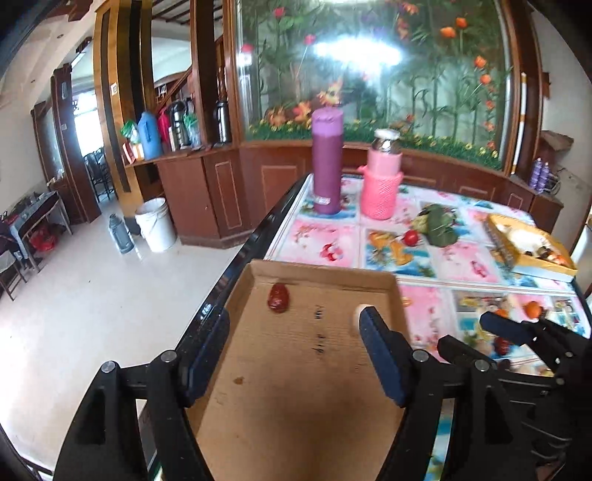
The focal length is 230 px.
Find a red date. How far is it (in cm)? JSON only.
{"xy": [278, 298], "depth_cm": 27.7}
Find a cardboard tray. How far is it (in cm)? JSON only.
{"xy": [296, 370], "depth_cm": 22.1}
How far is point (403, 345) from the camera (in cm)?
8.0
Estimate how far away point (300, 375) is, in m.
0.216
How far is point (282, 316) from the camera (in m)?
0.281
